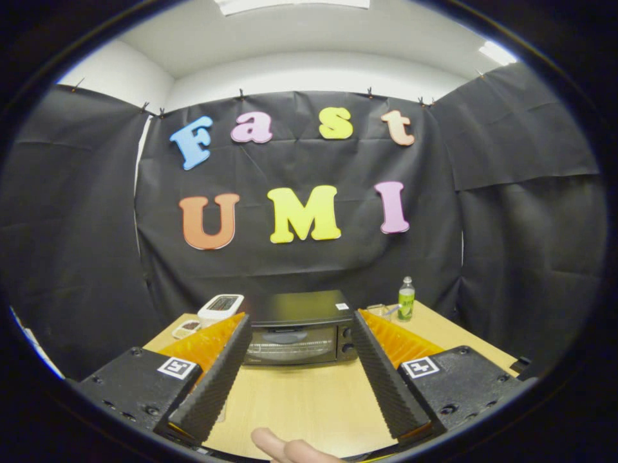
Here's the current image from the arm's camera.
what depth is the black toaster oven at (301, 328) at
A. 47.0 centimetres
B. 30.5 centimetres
A. 47.0 centimetres
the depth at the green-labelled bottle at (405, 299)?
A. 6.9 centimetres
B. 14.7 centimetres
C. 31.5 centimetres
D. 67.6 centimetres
D. 67.6 centimetres
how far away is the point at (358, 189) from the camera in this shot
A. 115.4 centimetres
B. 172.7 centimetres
A. 115.4 centimetres
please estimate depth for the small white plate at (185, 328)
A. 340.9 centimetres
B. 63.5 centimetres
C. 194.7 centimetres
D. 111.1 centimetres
B. 63.5 centimetres
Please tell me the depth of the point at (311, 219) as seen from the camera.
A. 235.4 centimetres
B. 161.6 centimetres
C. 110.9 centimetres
C. 110.9 centimetres
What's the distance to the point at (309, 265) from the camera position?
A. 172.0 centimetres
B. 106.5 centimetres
B. 106.5 centimetres
